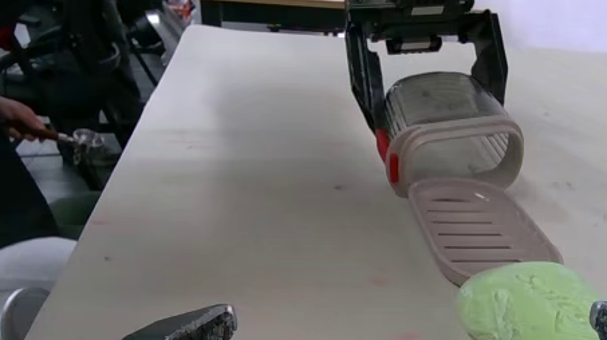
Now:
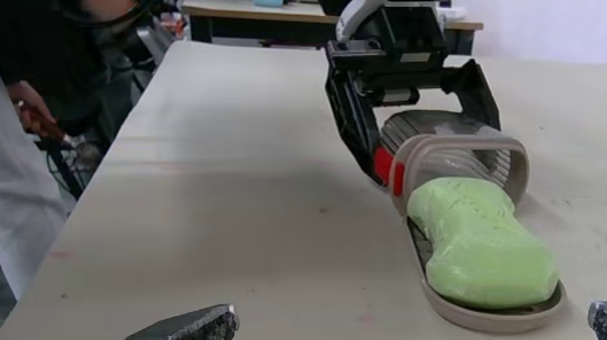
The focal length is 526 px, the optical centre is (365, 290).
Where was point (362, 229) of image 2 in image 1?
[374, 204]
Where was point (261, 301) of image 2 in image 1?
[283, 265]
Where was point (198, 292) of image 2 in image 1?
[225, 255]
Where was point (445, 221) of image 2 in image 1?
moved
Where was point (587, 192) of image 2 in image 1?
[588, 174]
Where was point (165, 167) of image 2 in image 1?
[186, 145]
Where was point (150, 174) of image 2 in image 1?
[173, 151]
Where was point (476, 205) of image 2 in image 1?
moved
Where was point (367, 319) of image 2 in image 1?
[380, 282]
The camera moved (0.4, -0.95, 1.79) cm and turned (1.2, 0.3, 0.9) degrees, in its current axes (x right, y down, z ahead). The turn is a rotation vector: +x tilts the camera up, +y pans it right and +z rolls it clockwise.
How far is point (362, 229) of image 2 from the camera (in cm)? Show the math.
Same point in image 1: (374, 204)
Lens distortion: small
With the camera's turn undone = (374, 204) rotated by (-1.2, -0.3, -0.9) degrees = (370, 215)
Disparity in y = 215 - 229 = -14 px
Pixels from centre = 215 - 290 = -75 px
Depth = (focal length * move down - pixels from centre * move ahead) / disparity = (526 * (-0.95) - (-75) * 1.79) / (-14) = (-499.7 - (-134.25)) / (-14) = -365.45 / (-14) = 26.1 cm
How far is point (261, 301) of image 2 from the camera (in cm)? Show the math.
Same point in image 1: (283, 265)
Lens distortion: small
With the camera's turn undone = (283, 265) rotated by (-1.2, -0.3, -0.9) degrees = (280, 277)
Disparity in y = 277 - 301 = -24 px
Pixels from centre = 277 - 290 = -13 px
Depth = (focal length * move down - pixels from centre * move ahead) / disparity = (526 * (-0.95) - (-13) * 1.79) / (-24) = (-499.7 - (-23.27)) / (-24) = -476.43 / (-24) = 19.9 cm
